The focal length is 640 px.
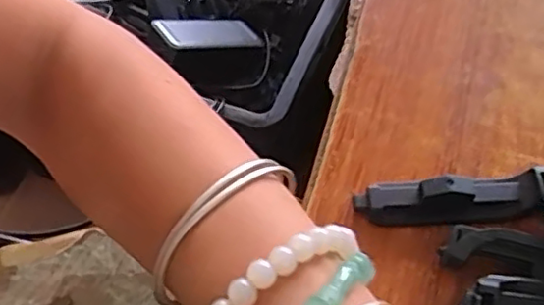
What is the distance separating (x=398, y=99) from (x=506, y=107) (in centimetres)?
4.8

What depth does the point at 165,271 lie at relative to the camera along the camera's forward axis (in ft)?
0.660

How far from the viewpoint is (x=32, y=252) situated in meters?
0.275

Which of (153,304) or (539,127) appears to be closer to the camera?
(539,127)

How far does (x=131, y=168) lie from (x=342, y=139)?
10.6cm

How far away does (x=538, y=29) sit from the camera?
313 millimetres

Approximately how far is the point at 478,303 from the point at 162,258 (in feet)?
0.340

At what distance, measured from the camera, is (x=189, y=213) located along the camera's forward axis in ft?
0.634

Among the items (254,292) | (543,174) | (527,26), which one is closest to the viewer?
(254,292)

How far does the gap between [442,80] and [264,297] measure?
6.52 inches

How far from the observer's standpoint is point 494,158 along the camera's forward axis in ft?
0.893

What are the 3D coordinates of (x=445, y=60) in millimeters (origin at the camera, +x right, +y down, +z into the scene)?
(82, -44, 303)

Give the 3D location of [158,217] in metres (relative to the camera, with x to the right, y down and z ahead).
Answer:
(-0.035, 0.020, 0.197)

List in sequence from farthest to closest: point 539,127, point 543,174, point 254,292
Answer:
point 539,127 → point 543,174 → point 254,292

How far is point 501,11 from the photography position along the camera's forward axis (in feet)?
1.042

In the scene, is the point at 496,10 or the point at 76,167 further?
the point at 496,10

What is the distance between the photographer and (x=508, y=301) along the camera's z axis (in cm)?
21.9

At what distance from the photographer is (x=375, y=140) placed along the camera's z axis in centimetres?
27.9

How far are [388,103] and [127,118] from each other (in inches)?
5.06

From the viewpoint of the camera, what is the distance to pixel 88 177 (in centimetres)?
21.6

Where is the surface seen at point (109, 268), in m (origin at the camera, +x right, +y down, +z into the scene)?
(-0.075, 0.054, 0.294)

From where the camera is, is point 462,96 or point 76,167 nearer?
point 76,167

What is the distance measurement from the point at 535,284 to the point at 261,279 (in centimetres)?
10.8
